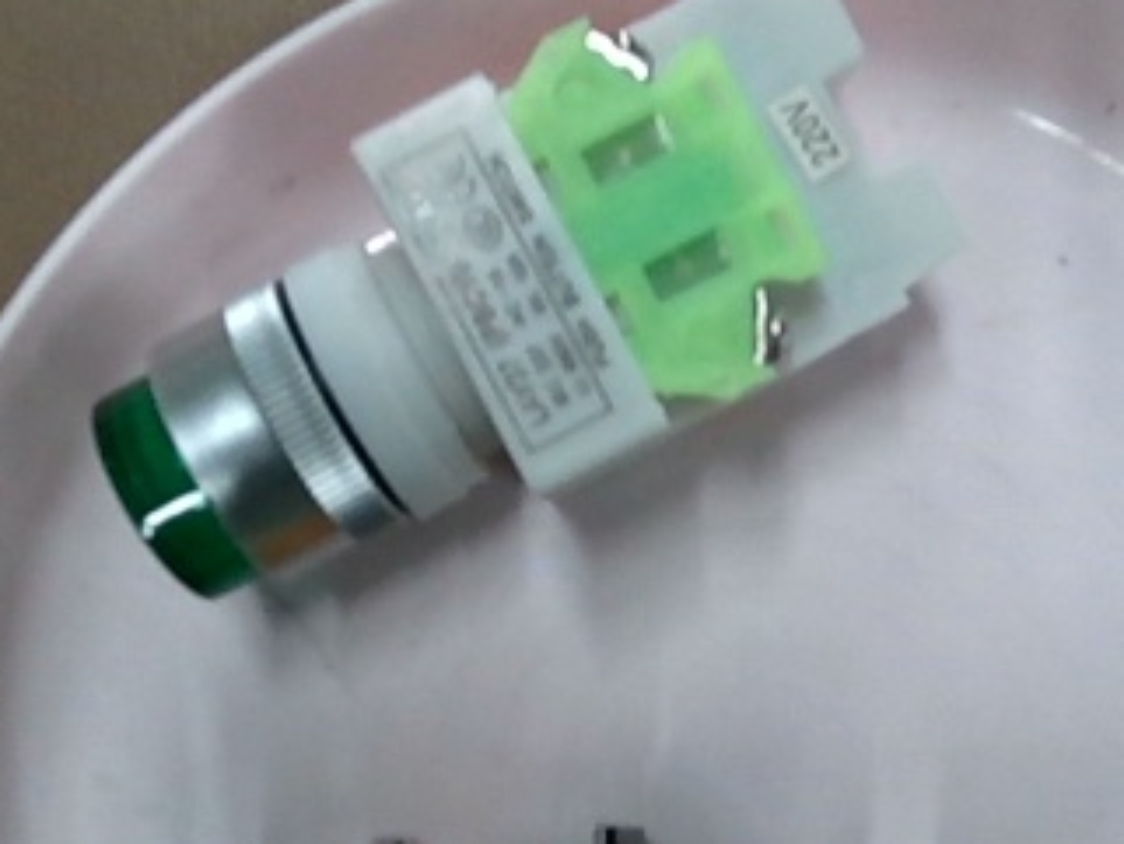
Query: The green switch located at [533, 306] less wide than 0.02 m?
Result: No
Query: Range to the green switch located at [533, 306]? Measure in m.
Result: 0.123 m
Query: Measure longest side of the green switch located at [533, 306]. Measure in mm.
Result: 77 mm
